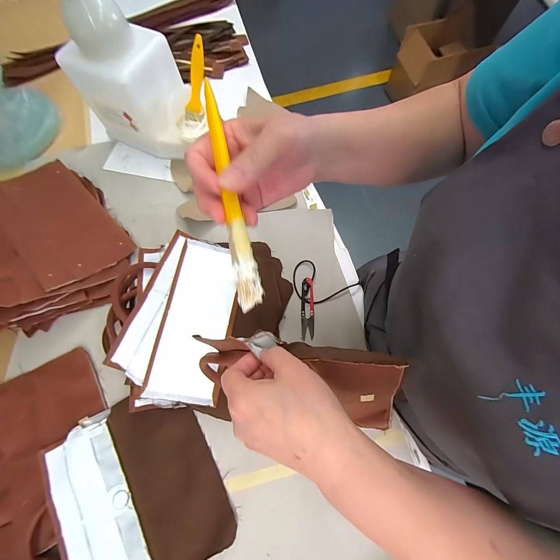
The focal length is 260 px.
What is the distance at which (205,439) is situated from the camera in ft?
1.373

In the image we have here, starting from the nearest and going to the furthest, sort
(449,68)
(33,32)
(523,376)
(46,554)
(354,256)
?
1. (523,376)
2. (46,554)
3. (33,32)
4. (354,256)
5. (449,68)

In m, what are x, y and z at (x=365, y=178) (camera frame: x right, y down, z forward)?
(0.099, -0.117, 0.304)

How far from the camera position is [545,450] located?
140 mm

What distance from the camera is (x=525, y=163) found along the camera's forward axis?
7.14 inches

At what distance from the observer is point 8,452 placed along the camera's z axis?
399 millimetres

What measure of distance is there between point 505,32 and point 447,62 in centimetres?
66.3

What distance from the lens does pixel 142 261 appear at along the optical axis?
17.12 inches

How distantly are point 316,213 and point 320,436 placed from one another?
41.8cm

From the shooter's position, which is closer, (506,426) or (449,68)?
(506,426)

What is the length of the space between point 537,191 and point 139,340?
471 mm

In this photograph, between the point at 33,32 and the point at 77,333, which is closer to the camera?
the point at 77,333

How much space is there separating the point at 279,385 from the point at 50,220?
532mm

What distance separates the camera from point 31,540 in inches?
14.42

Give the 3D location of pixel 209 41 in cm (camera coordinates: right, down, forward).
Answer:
(-17.2, -58.6, 65.1)

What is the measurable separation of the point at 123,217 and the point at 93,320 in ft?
0.668

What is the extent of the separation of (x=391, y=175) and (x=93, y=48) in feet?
1.631

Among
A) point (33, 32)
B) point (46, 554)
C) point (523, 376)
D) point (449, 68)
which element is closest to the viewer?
point (523, 376)

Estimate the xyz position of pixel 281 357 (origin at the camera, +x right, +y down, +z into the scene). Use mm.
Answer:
(2, 66, 228)

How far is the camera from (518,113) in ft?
0.632

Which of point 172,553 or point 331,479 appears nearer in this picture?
point 331,479

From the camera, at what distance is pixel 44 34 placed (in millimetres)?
655

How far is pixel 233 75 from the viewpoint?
63.7 cm
